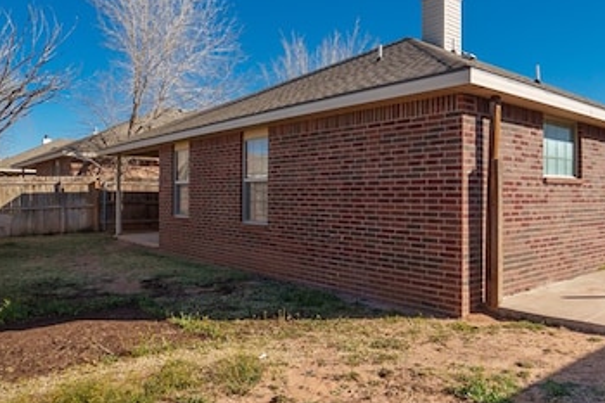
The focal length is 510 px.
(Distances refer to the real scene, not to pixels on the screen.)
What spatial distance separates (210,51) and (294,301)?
19.3 meters

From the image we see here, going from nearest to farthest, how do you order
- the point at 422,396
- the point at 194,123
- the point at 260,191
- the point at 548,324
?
the point at 422,396 < the point at 548,324 < the point at 260,191 < the point at 194,123

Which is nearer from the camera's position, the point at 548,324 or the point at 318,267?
the point at 548,324

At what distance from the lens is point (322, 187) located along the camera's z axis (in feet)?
25.4

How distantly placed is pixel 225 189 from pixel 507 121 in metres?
5.52

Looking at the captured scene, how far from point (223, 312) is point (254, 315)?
1.53 ft

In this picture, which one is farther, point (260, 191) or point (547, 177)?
point (260, 191)

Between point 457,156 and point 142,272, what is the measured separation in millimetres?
6367

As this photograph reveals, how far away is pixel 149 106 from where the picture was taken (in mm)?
23752

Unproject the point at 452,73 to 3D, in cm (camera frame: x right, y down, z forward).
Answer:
(167, -142, 552)

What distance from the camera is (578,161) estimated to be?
8.01 meters

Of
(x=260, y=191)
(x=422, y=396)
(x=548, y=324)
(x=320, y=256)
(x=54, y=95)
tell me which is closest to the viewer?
(x=422, y=396)

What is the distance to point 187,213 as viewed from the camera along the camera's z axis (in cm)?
1171

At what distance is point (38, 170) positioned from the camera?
96.9ft

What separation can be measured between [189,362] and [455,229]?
3214mm

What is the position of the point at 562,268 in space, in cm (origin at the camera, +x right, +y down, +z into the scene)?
(401, 104, 755)

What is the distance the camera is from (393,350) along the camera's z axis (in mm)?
4759

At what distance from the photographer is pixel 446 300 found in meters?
5.96

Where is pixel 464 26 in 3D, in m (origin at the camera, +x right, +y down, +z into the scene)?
(3.18, -3.41, 9.72)

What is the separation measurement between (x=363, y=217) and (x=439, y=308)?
1651mm

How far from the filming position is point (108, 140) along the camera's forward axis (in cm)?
2423

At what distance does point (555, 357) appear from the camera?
4.43 metres

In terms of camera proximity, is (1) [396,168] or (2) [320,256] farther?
(2) [320,256]
